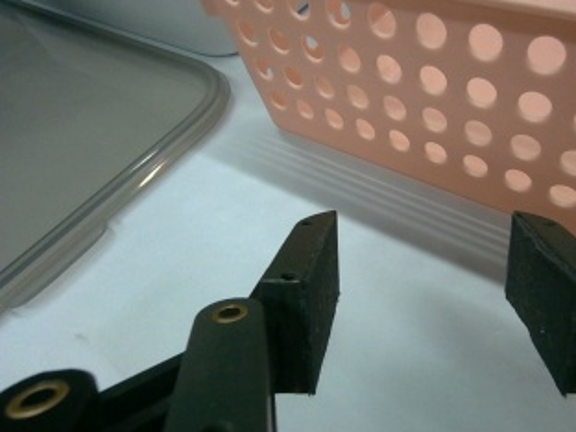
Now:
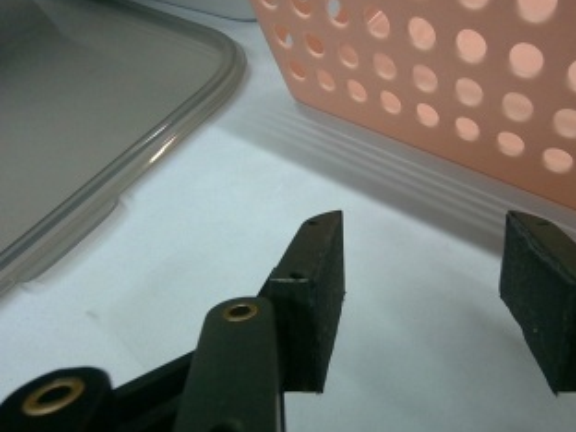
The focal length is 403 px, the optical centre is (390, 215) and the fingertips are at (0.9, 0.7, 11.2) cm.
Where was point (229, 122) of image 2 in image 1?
[214, 149]
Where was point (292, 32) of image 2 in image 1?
[272, 66]
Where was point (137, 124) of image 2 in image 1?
[126, 153]
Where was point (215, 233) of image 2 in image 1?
[200, 255]
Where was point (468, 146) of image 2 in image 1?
[452, 173]
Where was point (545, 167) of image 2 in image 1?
[551, 201]
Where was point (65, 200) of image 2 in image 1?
[54, 226]
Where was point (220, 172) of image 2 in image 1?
[206, 196]
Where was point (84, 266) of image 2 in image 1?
[72, 290]
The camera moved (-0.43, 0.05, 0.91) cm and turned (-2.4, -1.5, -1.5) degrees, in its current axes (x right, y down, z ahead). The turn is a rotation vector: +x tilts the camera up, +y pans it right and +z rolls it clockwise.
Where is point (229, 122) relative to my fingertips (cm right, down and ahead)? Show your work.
Same point in image 1: (214, 149)
Lens distortion: small
Without the rotation = (214, 149) rotated by (2.4, 1.5, 1.5) degrees = (227, 128)
Disparity in y = 128 - 122 = 6 px, too small to triangulate
Depth ≈ 17.8 cm
Right of the camera = (x - centre x) * depth / focal length = (229 - 390) * 17.8 / 403 = -7.1 cm
Down from the camera = (y - centre y) * depth / focal length = (122 - 215) * 17.8 / 403 = -4.1 cm
From the fingertips = (right, down, depth) - fingertips = (-7.1, -4.1, 17.8) - (0.9, 0.7, 11.2) = (-8.0, -4.8, 6.6) cm
Between the fingers? no
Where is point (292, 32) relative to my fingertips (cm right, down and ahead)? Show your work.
Same point in image 1: (272, 66)
Lens distortion: small
Without the rotation = (272, 66) rotated by (2.4, 1.5, 1.5) degrees = (286, 45)
Disparity in y = 45 - 32 = 13 px
Pixels from centre = 45 - 215 = -170 px
Depth = (focal length * move down - pixels from centre * move ahead) / disparity = (403 * 0.05 - (-170) * 0.91) / 13 = (20.15 - (-154.7)) / 13 = 174.85 / 13 = 13.4 cm
Right of the camera = (x - centre x) * depth / focal length = (292 - 390) * 13.4 / 403 = -3.3 cm
Down from the camera = (y - centre y) * depth / focal length = (32 - 215) * 13.4 / 403 = -6.1 cm
From the fingertips = (right, down, depth) - fingertips = (-3.3, -6.1, 13.4) - (0.9, 0.7, 11.2) = (-4.2, -6.8, 2.2) cm
Between the fingers? no
